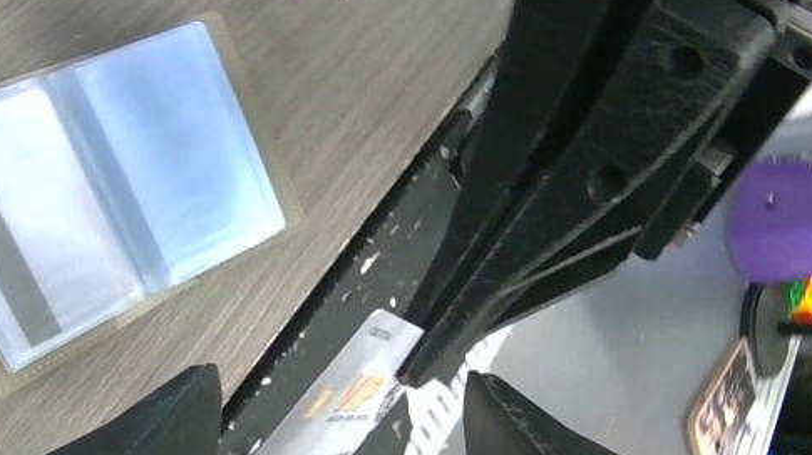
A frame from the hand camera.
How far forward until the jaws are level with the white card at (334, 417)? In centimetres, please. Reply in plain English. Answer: Roughly 1.4cm.
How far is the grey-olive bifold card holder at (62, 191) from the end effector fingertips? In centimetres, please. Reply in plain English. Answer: I estimate 17.3cm.
